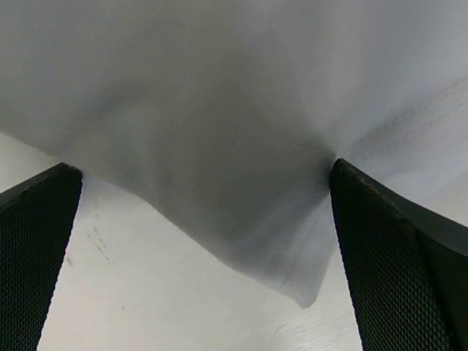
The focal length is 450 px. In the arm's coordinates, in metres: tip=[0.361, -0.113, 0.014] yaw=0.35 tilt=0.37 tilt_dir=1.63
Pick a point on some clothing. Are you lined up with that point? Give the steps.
Clothing: pixel (233, 124)
Where the gripper would land: (201, 165)
Offset right in the image ~ 0.010 m
Offset up in the image ~ 0.016 m
Image right, in the arm's axes = (cos(yaw), sin(yaw)) = (cos(0.35), sin(0.35)) = (0.939, 0.343)
Image up, in the arm's axes = (-sin(yaw), cos(yaw)) = (-0.343, 0.939)
Move = offset right * image right + offset up * image up = 0.010 * (0.939, 0.343) + 0.016 * (-0.343, 0.939) = (0.004, 0.018) m
Target = tip + move = (0.361, -0.113) + (0.004, 0.018) = (0.365, -0.095) m
Distance to move = sqrt(0.004**2 + 0.018**2) = 0.018 m
Lined up (within 0.02 m)? 0.018 < 0.02, so yes
